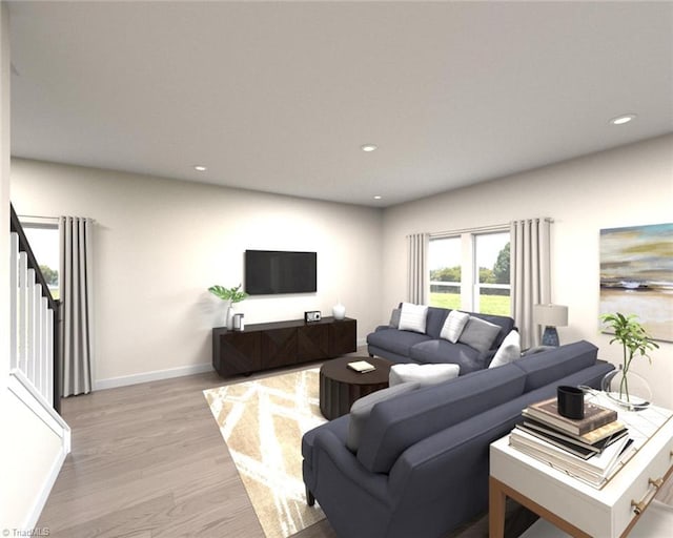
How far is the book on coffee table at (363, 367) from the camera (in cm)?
303.9
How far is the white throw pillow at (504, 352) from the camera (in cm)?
245.7
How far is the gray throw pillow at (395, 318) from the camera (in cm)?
479.3
